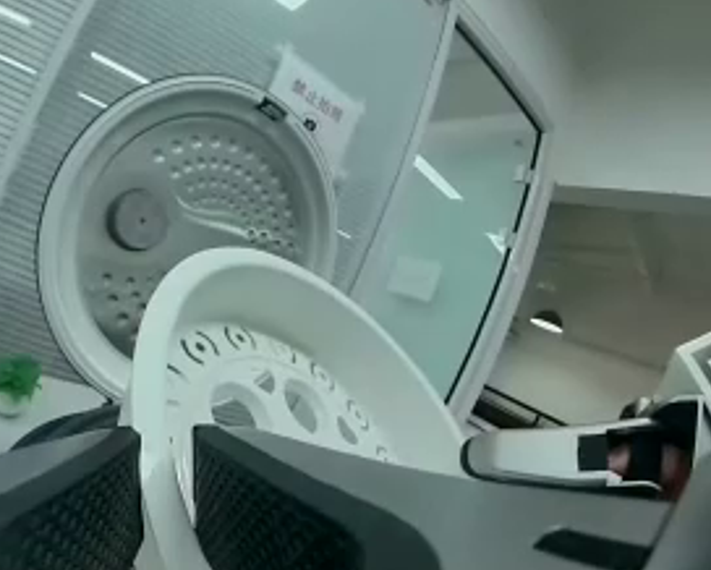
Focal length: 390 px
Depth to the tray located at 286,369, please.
19.8 cm
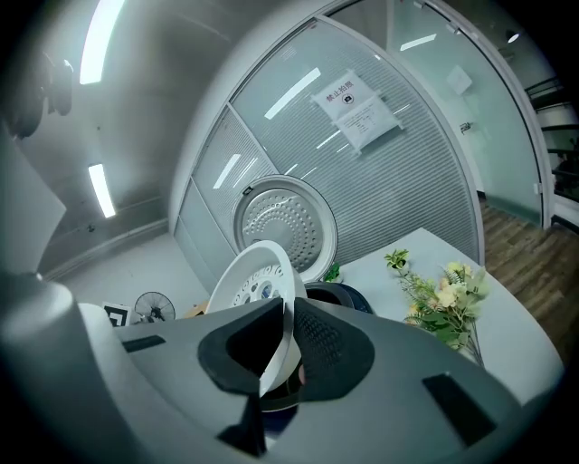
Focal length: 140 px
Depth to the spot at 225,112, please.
101.7 cm
